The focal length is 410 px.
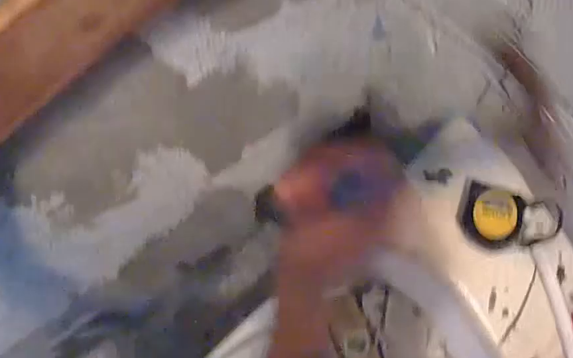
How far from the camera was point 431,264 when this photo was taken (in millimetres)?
479

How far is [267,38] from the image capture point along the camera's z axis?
1.696 feet

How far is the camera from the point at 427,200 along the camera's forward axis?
494mm

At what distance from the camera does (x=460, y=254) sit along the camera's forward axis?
1.523ft

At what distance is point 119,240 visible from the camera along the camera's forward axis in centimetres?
64.7

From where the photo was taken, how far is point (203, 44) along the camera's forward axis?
0.445 meters

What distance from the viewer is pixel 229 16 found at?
1.439ft

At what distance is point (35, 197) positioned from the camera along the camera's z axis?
42.7 cm

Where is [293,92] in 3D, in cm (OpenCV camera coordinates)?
(1.4, -14.3, 67.0)

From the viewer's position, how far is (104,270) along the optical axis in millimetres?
678

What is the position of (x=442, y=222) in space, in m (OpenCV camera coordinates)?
(0.194, 0.052, 0.478)

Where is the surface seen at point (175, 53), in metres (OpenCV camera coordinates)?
(-0.118, -0.139, 0.420)
